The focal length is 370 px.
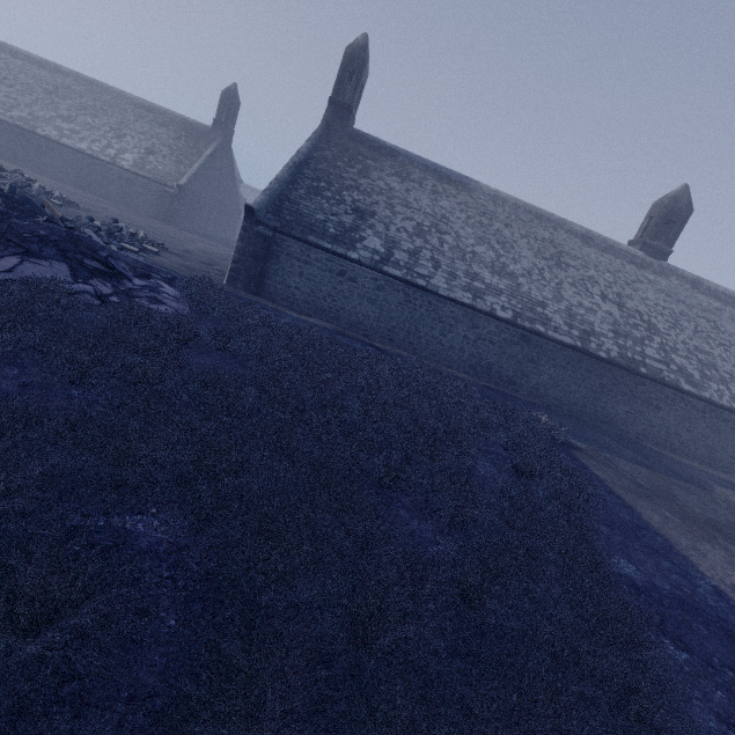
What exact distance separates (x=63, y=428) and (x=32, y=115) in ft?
133

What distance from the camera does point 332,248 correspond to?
15.1m

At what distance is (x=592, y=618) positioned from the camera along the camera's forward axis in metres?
3.90

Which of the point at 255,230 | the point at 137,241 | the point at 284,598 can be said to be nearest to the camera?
the point at 284,598

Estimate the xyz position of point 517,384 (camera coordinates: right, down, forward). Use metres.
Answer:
(6.73, 0.77, 16.56)

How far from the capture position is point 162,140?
31553 mm

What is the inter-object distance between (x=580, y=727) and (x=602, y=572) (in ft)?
7.73

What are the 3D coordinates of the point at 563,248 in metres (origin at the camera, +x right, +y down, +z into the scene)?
(10.29, -6.27, 19.49)

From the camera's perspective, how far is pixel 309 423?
17.3ft

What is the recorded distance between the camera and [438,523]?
16.5 feet

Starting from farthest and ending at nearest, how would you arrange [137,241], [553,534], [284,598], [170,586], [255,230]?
[137,241] > [255,230] > [553,534] > [170,586] > [284,598]

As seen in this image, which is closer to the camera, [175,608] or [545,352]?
[175,608]

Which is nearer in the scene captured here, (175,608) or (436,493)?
(175,608)

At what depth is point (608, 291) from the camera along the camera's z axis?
18.6m

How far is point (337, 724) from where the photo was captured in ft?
7.08

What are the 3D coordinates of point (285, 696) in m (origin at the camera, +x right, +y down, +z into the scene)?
(-0.52, 2.07, 2.33)

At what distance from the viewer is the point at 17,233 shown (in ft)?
27.7

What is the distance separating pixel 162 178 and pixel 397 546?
34950mm

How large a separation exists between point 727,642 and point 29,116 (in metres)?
46.1

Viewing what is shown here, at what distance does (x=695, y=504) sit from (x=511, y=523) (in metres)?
9.23

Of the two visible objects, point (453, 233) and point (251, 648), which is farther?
point (453, 233)

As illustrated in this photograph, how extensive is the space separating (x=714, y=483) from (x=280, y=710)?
18996 mm

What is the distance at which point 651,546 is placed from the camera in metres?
6.89
